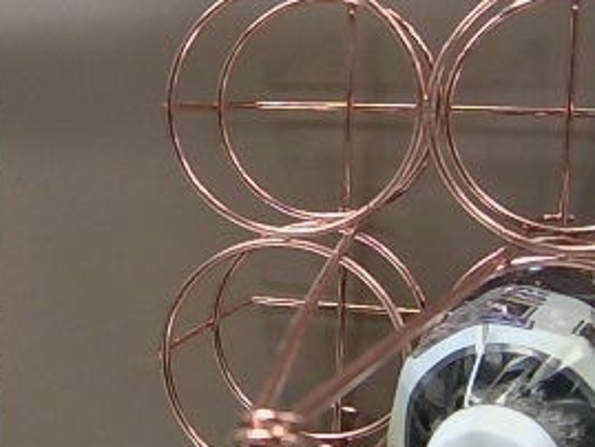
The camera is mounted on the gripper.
Prompt: what is distance of point (x=32, y=220) to the camera
In mm, please. Roughly is fine. Answer in a sentence.
Response: It's roughly 494mm from the lens.

Prompt: Say how far point (x=32, y=220) is from point (x=368, y=96). In mm, please. Roughly is fine. Answer in a sentence.
Response: They're about 173mm apart.

Prompt: What is the distance between the camera and point (x=306, y=131)? In mm, please. Roughly is fine. Tell me briefly.
Response: About 466mm.

Prompt: How far is point (x=58, y=200) from me, looking through this camera? In mm, please. Roughly is fine. Tell me briefly.
Response: Looks like 491mm.

Prompt: What distance is point (x=554, y=69) from the camera at? In mm, please. Roughly is fine. Answer in a sentence.
Response: It's 444mm away.

